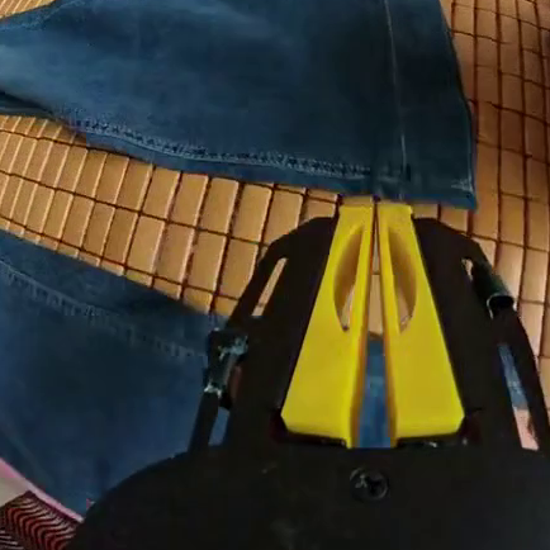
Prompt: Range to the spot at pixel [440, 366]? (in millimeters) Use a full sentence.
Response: Looking through the camera, the spot at pixel [440, 366] is about 66 millimeters away.

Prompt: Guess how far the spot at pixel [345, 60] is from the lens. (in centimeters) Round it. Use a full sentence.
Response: From where the picture was taken, the spot at pixel [345, 60] is about 26 centimeters away.

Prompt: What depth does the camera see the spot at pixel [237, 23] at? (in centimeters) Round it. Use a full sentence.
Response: The spot at pixel [237, 23] lies at roughly 28 centimeters from the camera.

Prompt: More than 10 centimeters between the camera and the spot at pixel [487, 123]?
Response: Yes.

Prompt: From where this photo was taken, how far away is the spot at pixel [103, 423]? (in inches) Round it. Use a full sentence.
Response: The spot at pixel [103, 423] sits 10 inches from the camera.

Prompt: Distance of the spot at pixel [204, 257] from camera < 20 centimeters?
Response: No.

